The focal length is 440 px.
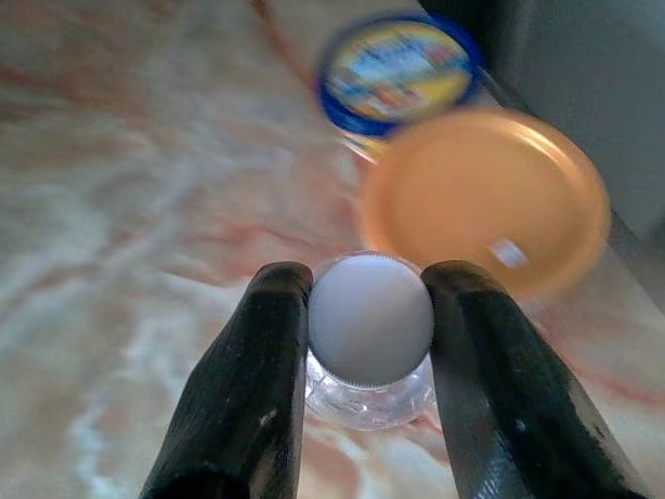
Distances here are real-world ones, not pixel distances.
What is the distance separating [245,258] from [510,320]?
0.840ft

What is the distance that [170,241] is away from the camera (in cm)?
33.0

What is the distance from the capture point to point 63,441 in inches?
10.95

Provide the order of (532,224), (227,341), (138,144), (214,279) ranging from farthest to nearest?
1. (138,144)
2. (214,279)
3. (532,224)
4. (227,341)

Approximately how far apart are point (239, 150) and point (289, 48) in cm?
12.8

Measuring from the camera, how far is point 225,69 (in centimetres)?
41.5

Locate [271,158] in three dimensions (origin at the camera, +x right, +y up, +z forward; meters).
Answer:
(-0.048, 0.072, 0.349)

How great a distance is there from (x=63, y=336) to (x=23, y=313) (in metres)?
0.046

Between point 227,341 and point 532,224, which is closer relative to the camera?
point 227,341

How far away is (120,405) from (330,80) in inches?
10.18

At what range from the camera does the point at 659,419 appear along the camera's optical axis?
22.4cm

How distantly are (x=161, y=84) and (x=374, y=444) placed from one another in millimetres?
370

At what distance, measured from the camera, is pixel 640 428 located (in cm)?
22.3

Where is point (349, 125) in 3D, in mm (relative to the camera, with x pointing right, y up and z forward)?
(11, 80, 284)

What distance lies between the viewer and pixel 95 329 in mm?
310

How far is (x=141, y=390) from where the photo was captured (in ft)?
0.927

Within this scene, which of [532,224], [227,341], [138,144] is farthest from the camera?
[138,144]

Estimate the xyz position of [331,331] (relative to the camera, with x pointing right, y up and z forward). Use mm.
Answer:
(0, -16, 87)

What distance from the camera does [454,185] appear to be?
0.251 meters

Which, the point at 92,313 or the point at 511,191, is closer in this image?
the point at 511,191

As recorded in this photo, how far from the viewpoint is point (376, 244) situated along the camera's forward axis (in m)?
0.229

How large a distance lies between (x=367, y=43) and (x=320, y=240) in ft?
0.489

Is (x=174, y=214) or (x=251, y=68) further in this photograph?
(x=251, y=68)
